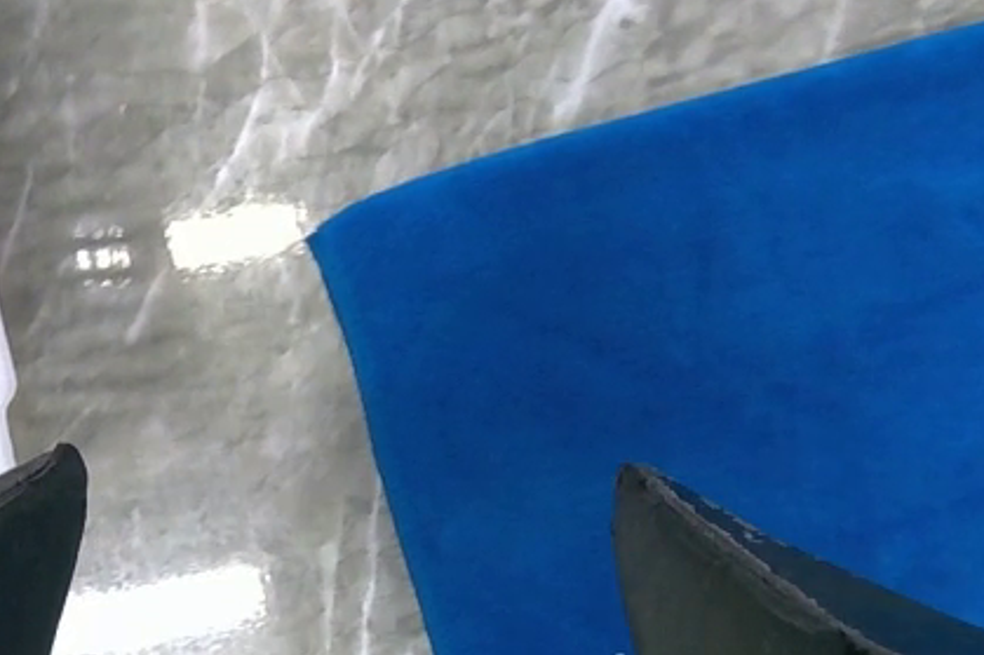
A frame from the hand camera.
**if the hand moves 200 millimetres straight ahead, does it still fall short of the royal blue towel seen at 832,294
True or false?**
False

**what's the side-to-side gap from the fingers to the royal blue towel seen at 832,294
Roughly is fine.**
Close to 140 millimetres right.

